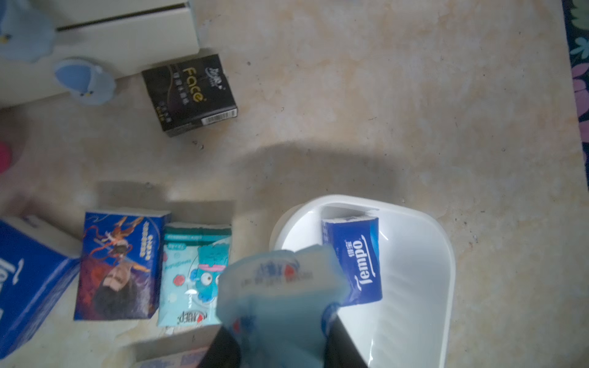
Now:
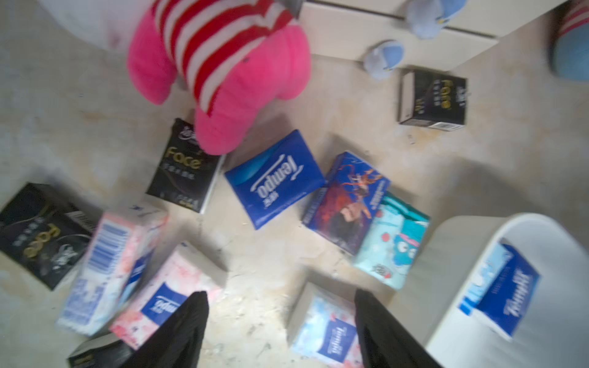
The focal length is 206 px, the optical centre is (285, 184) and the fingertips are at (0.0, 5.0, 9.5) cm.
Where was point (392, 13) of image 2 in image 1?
out of view
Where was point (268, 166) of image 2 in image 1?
out of view
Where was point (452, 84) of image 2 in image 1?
[195, 70]
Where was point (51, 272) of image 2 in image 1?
out of view
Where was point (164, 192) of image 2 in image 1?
out of view
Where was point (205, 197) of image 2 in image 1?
out of view
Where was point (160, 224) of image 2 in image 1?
out of view
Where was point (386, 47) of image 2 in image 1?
[57, 73]
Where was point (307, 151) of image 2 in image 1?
[25, 238]
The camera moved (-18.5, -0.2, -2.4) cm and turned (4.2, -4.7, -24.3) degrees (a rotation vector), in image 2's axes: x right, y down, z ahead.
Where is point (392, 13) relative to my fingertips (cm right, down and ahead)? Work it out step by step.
Same point in image 1: out of view, so can't triangulate
Depth ~ 15.4 cm
Right of the camera ~ 8.0 cm
Down from the camera ~ -12.1 cm
Offset = (right, down, depth) - fingertips = (8.0, -12.1, 15.4) - (0.0, 5.0, 9.5) = (8.0, -17.1, 5.9) cm
Between the fingers? no
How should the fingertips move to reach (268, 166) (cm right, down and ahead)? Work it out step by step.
Same point in image 1: out of view, so can't triangulate
Depth ~ 17.0 cm
Right of the camera = (x - centre x) * depth / focal length = (268 - 285) * 17.0 / 206 = -1.4 cm
Down from the camera = (y - centre y) * depth / focal length = (166 - 184) * 17.0 / 206 = -1.5 cm
Offset = (right, down, depth) - fingertips = (-1.4, -1.5, 17.0) - (0.0, 5.0, 9.5) = (-1.4, -6.5, 7.5) cm
Between the fingers? no
